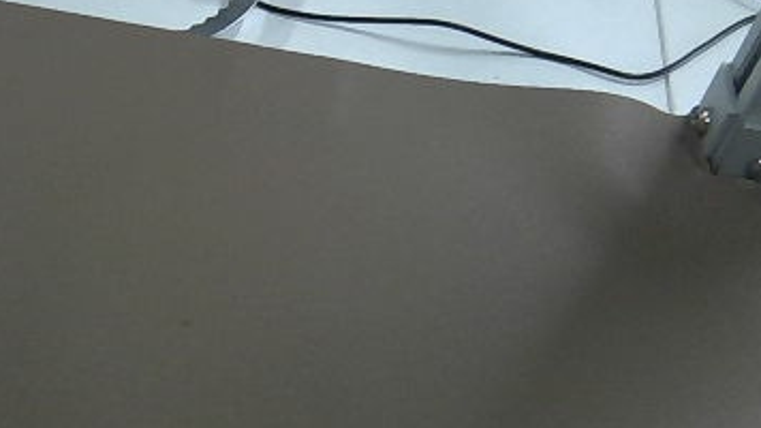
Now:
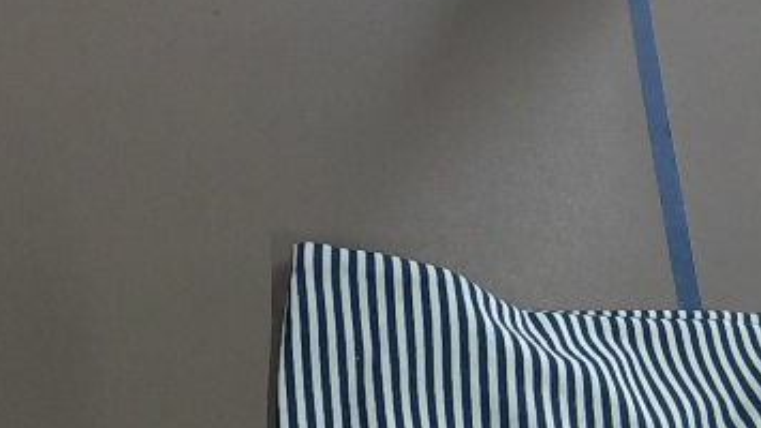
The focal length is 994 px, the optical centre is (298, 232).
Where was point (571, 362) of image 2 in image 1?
out of view
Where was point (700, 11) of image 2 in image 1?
out of view
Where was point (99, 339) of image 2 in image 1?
out of view
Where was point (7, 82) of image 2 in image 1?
out of view
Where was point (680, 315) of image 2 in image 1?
out of view
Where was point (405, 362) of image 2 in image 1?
out of view
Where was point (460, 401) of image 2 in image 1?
out of view
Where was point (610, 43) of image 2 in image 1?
out of view
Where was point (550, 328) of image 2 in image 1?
out of view
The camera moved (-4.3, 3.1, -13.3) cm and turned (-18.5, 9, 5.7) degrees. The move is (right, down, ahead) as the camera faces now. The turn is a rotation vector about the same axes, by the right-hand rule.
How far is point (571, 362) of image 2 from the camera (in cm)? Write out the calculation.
In image 1: out of view, so can't triangulate
Depth: about 35.8 cm
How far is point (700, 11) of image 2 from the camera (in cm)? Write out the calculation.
In image 1: out of view, so can't triangulate
Depth: about 44.3 cm
